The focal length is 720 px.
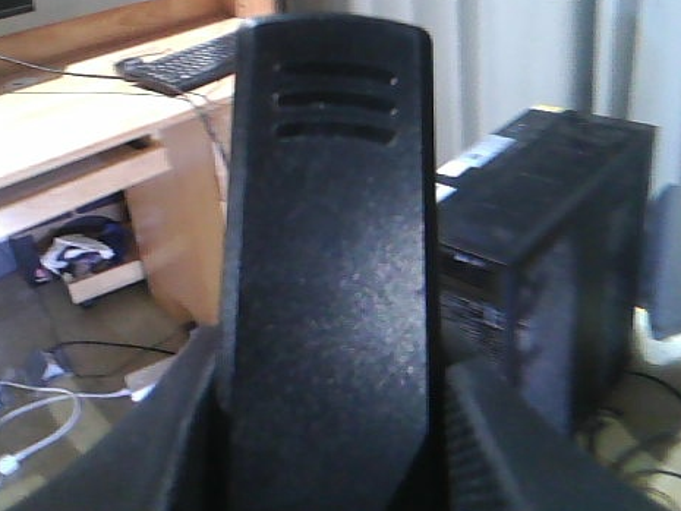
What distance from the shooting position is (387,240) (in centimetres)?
11.1

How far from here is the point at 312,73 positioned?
11.4 cm

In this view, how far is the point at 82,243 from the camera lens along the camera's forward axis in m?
1.957

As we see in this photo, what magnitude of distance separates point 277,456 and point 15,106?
1374mm

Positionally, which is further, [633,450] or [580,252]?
[633,450]

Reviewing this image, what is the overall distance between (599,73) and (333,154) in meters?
1.468

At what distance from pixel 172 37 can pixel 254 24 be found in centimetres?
158.0

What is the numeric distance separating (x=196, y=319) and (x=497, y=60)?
0.916 m

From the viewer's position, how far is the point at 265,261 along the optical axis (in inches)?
4.25

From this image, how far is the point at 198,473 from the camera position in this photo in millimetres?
96

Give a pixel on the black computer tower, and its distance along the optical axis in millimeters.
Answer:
(548, 270), 1089 millimeters

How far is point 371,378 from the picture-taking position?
0.349 ft

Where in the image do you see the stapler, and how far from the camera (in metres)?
(330,270), 0.109 metres

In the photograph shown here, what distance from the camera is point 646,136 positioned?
1254 millimetres

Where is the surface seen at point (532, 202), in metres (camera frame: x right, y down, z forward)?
(0.290, -0.081, 1.104)

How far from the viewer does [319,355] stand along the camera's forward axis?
106 mm

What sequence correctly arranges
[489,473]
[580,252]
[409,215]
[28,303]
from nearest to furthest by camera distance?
[489,473], [409,215], [580,252], [28,303]

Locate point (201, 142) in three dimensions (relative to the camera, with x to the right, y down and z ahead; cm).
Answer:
(-25.4, -20.7, 131.4)
